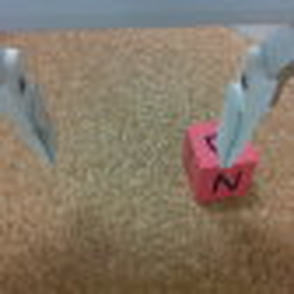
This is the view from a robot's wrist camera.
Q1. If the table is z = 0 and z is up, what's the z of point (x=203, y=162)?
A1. approx. 0.035 meters

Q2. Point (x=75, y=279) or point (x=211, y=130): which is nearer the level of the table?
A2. point (x=75, y=279)

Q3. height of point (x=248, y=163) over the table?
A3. approx. 0.034 meters

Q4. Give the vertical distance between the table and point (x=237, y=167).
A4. approx. 0.032 meters

